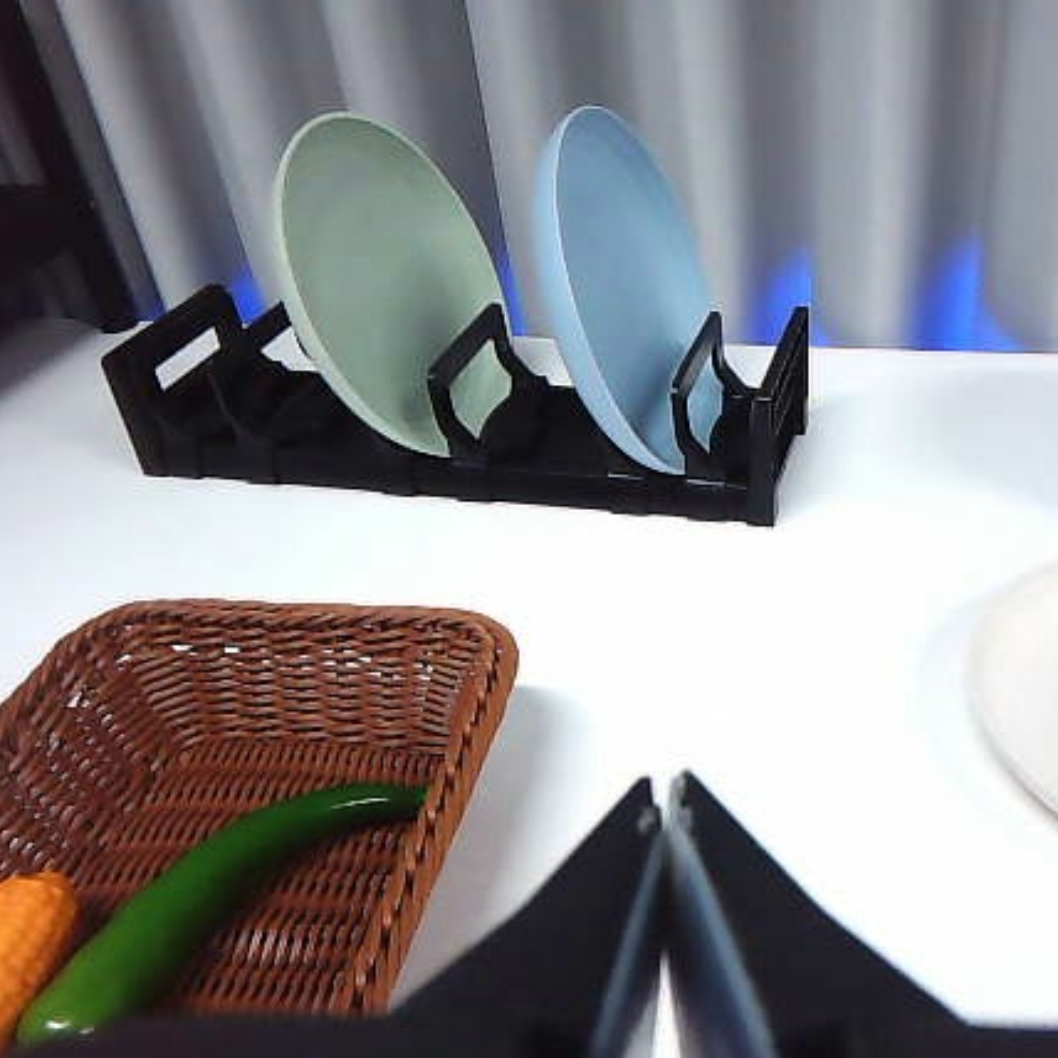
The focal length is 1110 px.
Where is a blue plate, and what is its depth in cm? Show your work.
Position in the image: (624, 260)
Opposite edges: (567, 114), (682, 471)
Size in pixels = √((682 − 567)² + (471 − 114)²) = 375 px
True size ≈ 19.2 cm
Depth = focal length × true size ÷ size in pixels = 1110 × 19.2 ÷ 375 = 56.8 cm
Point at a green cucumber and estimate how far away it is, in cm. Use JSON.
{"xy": [203, 903], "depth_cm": 38.2}
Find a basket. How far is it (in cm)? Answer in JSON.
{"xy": [228, 693], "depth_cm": 47.5}
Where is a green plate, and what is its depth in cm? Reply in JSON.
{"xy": [381, 248], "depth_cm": 66.2}
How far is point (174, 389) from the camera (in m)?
0.702
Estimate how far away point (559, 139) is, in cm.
51.1
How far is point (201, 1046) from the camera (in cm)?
5.6
